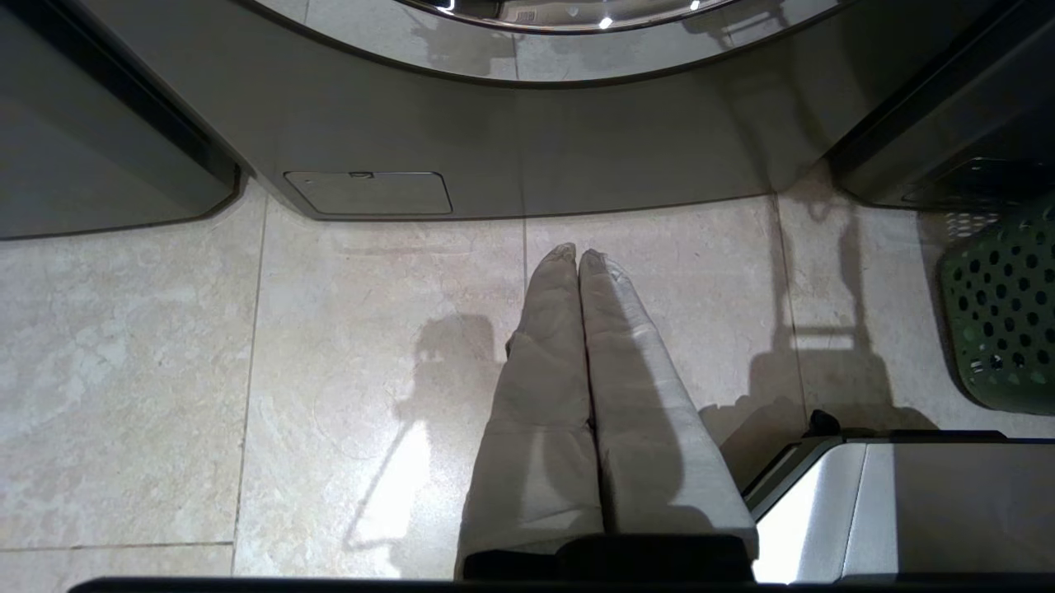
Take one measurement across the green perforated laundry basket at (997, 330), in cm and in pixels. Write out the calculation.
True span ≈ 21.8 cm
Opposite edges: (997, 222), (997, 408)
Span in pixels = 408 - 222 = 186 px
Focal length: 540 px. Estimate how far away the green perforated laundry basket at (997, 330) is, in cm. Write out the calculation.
Depth = focal length * true span / span in pixels = 540 * 21.8 / 186 = 63.3 cm
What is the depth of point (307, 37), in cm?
35.5
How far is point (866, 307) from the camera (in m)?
0.682
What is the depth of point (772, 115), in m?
0.503
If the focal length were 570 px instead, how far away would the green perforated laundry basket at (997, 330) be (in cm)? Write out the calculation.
Depth = focal length * true span / span in pixels = 570 * 21.8 / 186 = 66.8 cm
